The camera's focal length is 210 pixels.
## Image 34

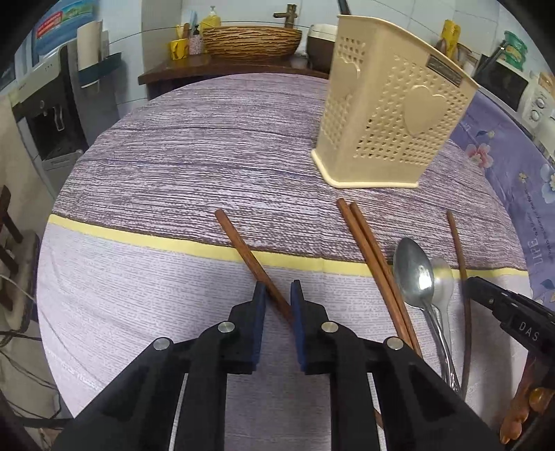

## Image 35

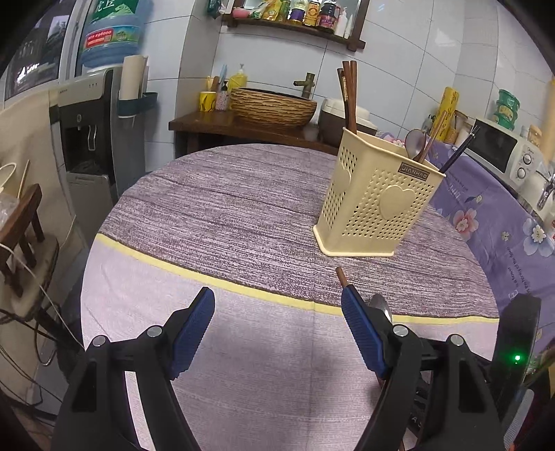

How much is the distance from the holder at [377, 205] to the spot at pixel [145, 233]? Estimated: 29.5 cm.
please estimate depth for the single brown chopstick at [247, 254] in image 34 14.2 cm.
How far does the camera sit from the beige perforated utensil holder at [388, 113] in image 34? It's about 13.0 cm away.
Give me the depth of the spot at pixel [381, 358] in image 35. Roughly 6.3 cm.
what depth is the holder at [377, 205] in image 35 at The depth is 23.2 cm.
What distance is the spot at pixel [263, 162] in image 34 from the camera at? That's 20.3 cm.
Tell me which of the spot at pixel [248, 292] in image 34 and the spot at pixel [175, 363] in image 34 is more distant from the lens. That's the spot at pixel [248, 292] in image 34.
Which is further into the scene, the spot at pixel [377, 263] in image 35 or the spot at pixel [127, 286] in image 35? The spot at pixel [377, 263] in image 35.
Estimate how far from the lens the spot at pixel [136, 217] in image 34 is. Roughly 14.9 cm from the viewpoint.
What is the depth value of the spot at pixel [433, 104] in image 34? Estimated at 11.9 cm.
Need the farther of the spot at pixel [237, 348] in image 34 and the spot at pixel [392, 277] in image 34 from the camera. The spot at pixel [392, 277] in image 34 is further.
